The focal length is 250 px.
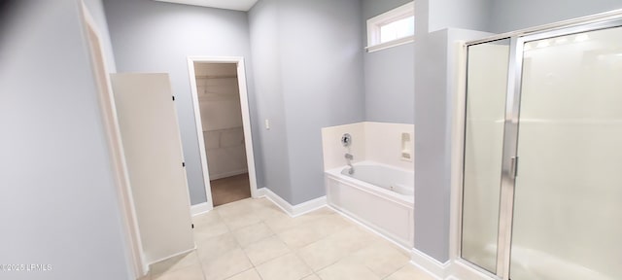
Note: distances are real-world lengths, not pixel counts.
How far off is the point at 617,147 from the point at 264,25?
3.32m

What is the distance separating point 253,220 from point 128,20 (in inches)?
106

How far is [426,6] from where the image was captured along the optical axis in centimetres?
177

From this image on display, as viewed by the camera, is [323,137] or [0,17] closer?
[0,17]

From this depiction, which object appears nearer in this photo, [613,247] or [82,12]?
[82,12]

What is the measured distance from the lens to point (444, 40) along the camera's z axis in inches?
67.9

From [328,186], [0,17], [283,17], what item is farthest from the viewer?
[328,186]

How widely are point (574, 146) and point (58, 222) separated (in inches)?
134

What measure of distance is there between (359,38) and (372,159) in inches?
66.5

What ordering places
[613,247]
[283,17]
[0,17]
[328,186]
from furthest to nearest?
[328,186], [283,17], [613,247], [0,17]

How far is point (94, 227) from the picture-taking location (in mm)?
1450

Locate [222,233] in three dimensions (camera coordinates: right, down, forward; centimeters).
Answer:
(-101, 106, 284)

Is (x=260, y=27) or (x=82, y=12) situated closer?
(x=82, y=12)

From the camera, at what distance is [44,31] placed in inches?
50.7

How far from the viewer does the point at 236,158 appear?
5191 mm

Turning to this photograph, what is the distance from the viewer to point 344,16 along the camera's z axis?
3.21 metres

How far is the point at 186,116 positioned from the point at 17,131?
198 centimetres

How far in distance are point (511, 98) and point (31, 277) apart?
9.95 ft

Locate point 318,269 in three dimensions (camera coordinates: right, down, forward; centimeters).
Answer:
(6, 111, 214)

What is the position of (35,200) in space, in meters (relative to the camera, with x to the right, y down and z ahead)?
(-1.46, 0.32, 1.32)

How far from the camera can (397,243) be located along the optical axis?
2428 mm

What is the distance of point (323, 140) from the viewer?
3.29 metres

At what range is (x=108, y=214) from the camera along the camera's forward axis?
1481 millimetres
